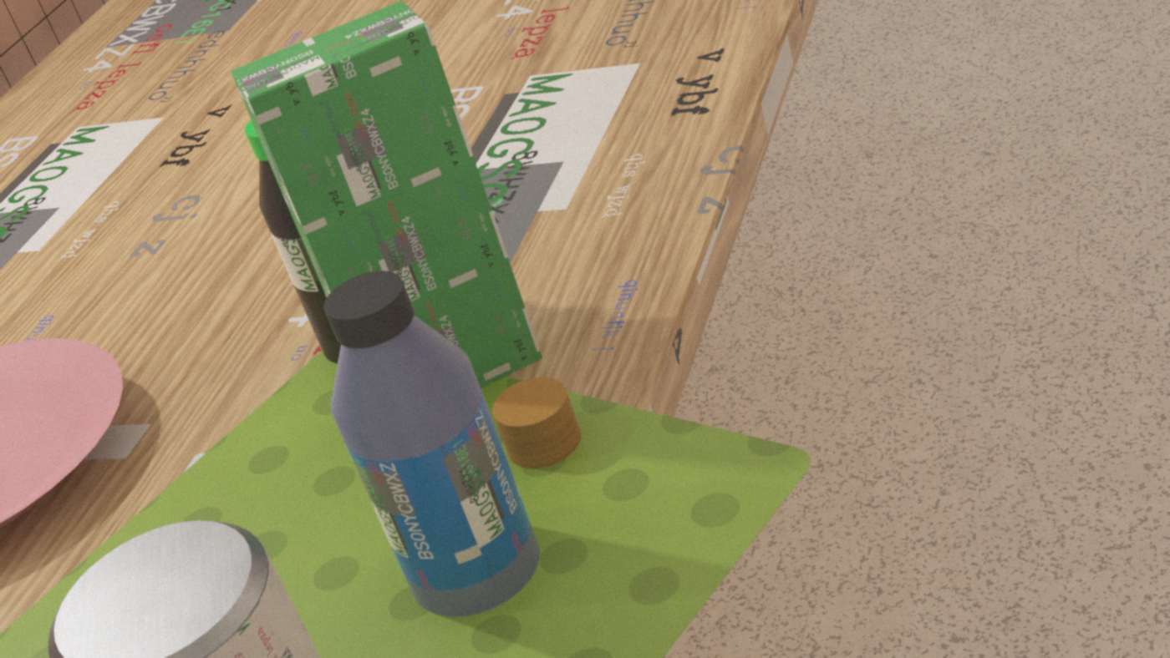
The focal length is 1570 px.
(1) How far is the box located at (389, 179) from the cylinder located at (536, 422), in centimeters?
Solution: about 12.3 centimetres
(2) How far is the spot at (892, 66) from the bottle located at (427, 452), in centimeters?
Solution: about 178.4 centimetres
(3) How far is the spot at (72, 468) from the spot at (121, 576), in centimeters?
Solution: about 24.1 centimetres
(4) How far is the spot at (763, 93) from the spot at (252, 192), in centimeters?
Solution: about 32.4 centimetres
(5) How far is the spot at (409, 349) from the spot at (813, 525), in centimeters?
Solution: about 100.7 centimetres
